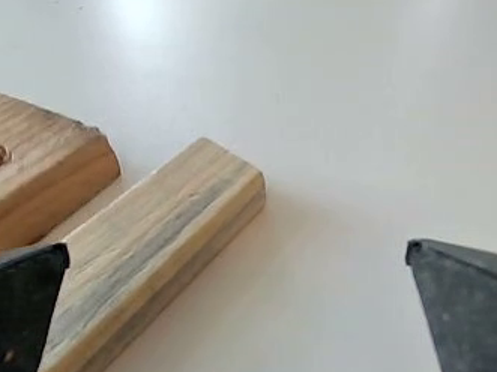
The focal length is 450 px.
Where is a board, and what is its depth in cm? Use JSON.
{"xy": [144, 248], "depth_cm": 14.8}
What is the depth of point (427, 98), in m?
0.230
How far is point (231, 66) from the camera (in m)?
0.264
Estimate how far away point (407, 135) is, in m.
0.208
